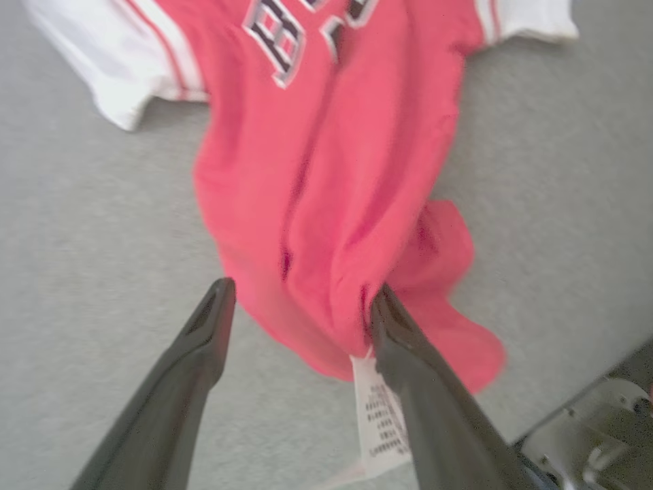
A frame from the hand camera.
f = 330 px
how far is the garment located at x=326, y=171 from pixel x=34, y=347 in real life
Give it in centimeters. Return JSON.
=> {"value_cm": 22.2}
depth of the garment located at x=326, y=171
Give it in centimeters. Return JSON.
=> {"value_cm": 14.5}
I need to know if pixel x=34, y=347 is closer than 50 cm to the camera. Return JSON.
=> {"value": true}
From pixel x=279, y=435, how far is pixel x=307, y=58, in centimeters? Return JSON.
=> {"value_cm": 20.9}
